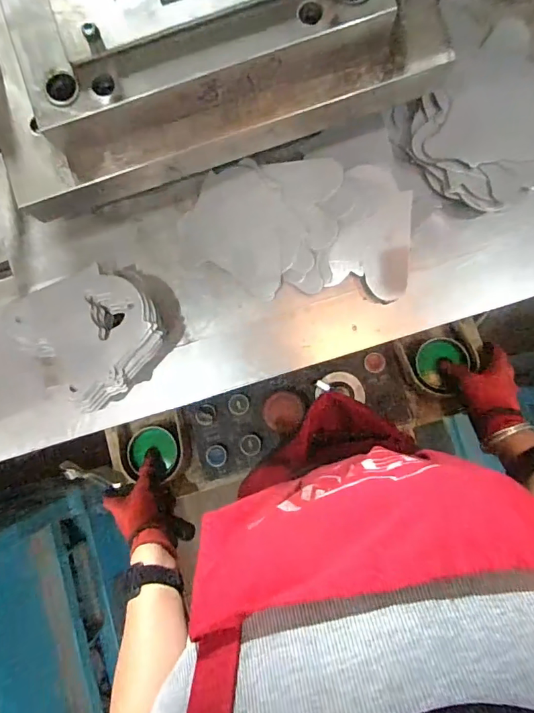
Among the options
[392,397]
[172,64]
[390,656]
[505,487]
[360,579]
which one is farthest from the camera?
[392,397]

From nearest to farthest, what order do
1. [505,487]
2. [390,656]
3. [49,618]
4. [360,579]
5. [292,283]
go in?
[390,656]
[360,579]
[505,487]
[292,283]
[49,618]

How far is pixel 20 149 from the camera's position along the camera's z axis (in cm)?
44.2

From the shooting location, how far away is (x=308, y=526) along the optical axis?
26.9 cm

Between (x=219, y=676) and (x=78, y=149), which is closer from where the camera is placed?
(x=219, y=676)

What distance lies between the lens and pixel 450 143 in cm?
51.4

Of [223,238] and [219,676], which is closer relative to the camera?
[219,676]

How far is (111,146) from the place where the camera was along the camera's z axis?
1.410 ft

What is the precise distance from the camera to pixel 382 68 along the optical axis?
1.391ft

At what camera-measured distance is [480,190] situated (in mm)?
517

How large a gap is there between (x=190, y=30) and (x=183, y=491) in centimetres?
52.2

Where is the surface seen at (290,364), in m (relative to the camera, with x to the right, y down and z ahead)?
(0.029, 0.011, 0.569)

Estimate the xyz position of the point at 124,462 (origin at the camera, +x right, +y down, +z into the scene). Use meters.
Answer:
(-0.195, 0.145, 0.619)

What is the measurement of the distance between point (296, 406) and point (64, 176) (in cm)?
38.5

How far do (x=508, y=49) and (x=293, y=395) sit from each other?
0.482m

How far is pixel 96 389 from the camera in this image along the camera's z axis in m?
0.499

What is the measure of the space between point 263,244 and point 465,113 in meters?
0.270

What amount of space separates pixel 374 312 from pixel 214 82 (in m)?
0.307

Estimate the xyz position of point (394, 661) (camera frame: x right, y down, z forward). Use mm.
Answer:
(57, 136, 201)

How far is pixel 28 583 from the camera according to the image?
82.2 cm

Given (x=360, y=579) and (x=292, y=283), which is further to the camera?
(x=292, y=283)

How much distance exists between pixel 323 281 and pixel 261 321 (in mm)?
92

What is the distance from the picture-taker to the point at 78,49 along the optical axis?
1.255ft
